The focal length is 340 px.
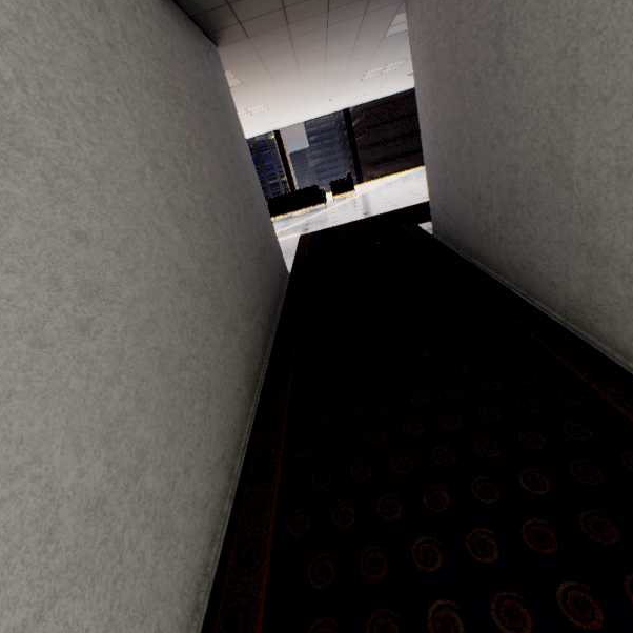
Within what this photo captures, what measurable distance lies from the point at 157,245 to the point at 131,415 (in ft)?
2.82

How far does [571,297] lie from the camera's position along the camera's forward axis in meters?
2.23

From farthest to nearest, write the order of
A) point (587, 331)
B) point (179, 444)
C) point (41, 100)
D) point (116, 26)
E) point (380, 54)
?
point (380, 54) > point (587, 331) > point (116, 26) > point (179, 444) > point (41, 100)

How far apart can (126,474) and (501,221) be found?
126 inches

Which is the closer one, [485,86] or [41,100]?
[41,100]

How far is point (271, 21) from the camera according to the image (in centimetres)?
380

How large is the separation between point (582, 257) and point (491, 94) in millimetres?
1500

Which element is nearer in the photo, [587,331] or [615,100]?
[615,100]

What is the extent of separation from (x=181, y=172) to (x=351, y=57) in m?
5.85

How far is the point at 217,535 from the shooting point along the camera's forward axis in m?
1.61

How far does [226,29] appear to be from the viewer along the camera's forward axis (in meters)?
3.69

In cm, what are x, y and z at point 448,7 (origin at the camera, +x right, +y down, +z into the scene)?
(117, -273, 294)

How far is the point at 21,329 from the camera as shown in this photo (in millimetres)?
925

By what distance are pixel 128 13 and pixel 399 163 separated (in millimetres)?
71852

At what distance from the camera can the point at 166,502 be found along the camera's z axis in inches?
52.2

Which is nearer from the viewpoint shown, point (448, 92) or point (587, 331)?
point (587, 331)

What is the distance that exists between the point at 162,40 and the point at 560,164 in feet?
9.27

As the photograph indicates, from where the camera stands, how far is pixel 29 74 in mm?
1160

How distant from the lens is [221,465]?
181 cm

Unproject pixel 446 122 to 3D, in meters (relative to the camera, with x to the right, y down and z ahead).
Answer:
(1.40, -2.09, 3.60)

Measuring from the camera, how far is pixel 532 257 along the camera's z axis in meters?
2.58

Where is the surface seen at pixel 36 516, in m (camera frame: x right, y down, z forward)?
(-0.70, 0.50, 0.85)

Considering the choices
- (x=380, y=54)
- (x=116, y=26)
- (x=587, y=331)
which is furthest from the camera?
(x=380, y=54)
